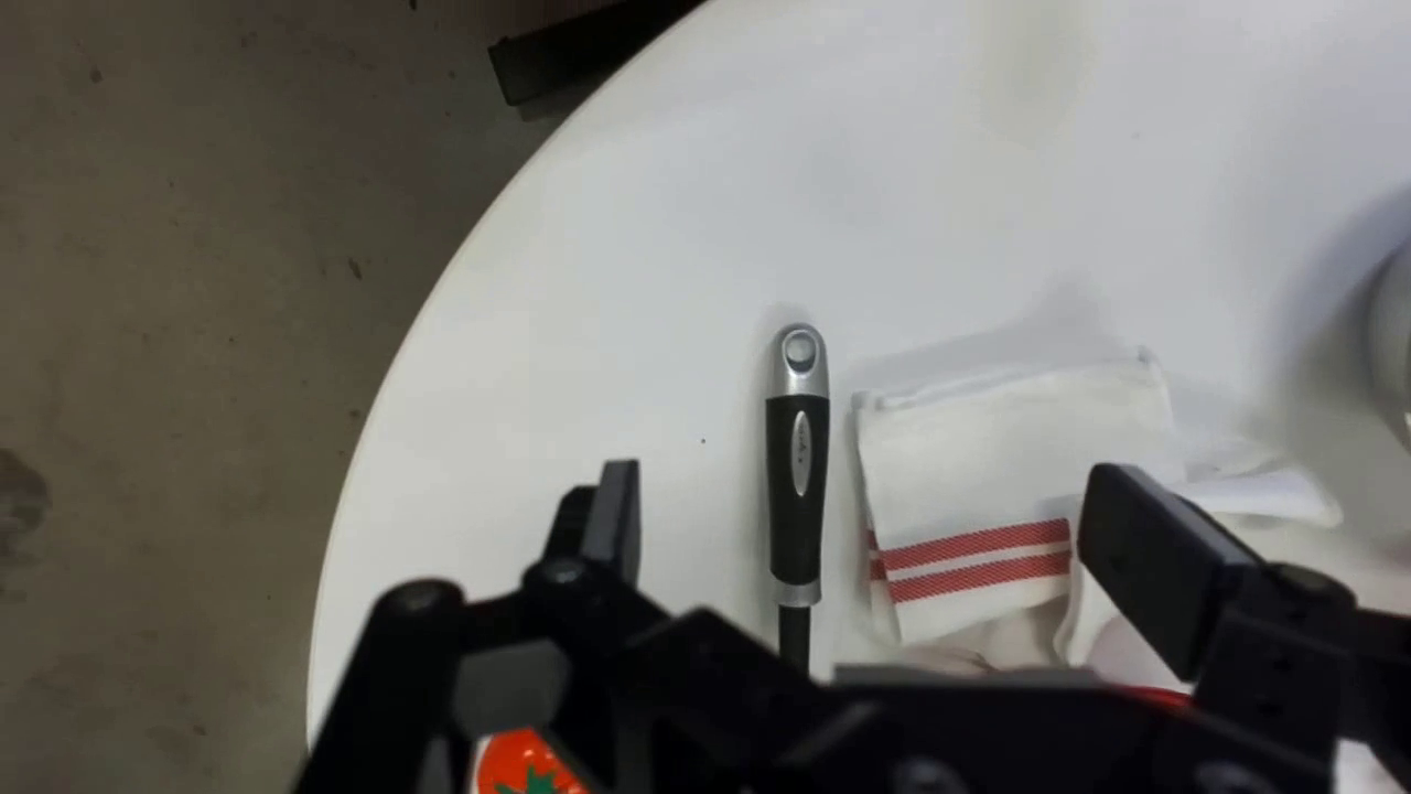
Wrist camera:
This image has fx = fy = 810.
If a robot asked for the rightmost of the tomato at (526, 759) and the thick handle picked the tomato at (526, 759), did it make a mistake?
yes
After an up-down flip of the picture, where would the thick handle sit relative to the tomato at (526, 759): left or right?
right
